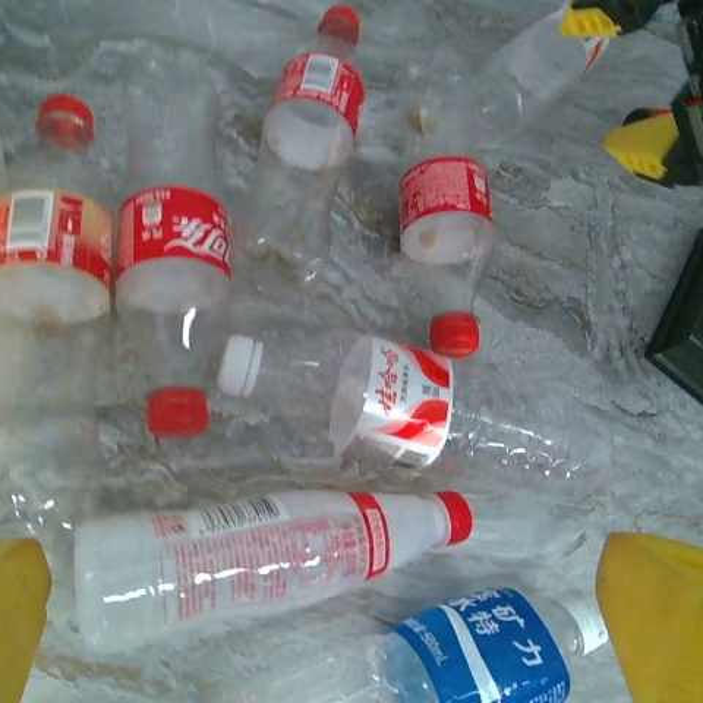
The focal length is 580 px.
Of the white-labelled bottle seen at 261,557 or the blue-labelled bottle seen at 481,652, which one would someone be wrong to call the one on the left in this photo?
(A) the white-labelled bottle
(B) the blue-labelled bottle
(B)
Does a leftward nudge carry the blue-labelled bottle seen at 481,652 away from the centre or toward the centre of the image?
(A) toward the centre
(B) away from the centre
(A)
